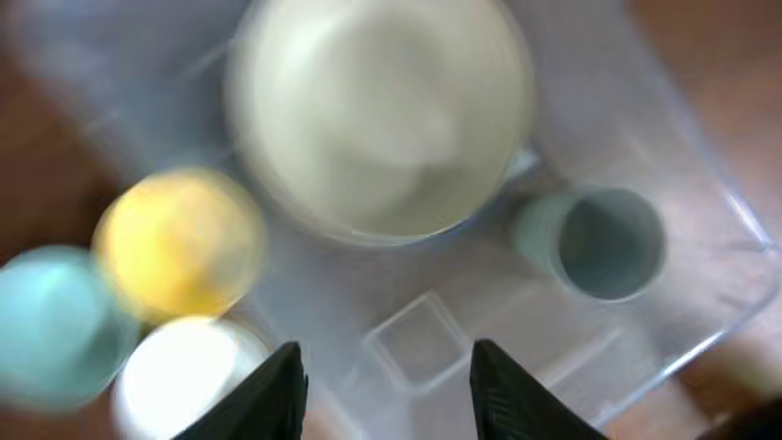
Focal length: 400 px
100 mm forward along the gripper axis — would that still leave it short of the yellow bowl at (181,242)? Return a boolean.
Answer:
True
Which way is the yellow bowl at (181,242), left or right of the gripper jaws?
Answer:
left
